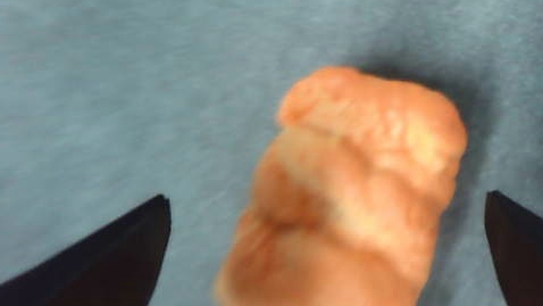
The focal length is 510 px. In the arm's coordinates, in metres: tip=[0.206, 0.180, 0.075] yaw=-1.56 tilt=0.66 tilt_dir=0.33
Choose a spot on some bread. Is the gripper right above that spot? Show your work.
Bread: pixel (324, 273)
Spot straight below the gripper: (339, 210)
Offset right in the picture ≈ -0.003 m
Offset up in the picture ≈ -0.015 m
Picture right, in the arm's axes = (cos(yaw), sin(yaw)) = (cos(-1.56), sin(-1.56)) = (0.011, -1.000)
Picture up, in the arm's axes = (-sin(yaw), cos(yaw)) = (1.000, 0.011)
Move = offset right × picture right + offset up × picture up = -0.003 × (0.011, -1.000) + (-0.015) × (1.000, 0.011) = (-0.015, 0.003) m
Goal = tip + move = (0.206, 0.180) + (-0.015, 0.003) = (0.191, 0.183) m
Distance to move = √((-0.015)² + 0.003²) = 0.015 m
Lined up (within 0.02 m)? 0.015 < 0.02, so yes
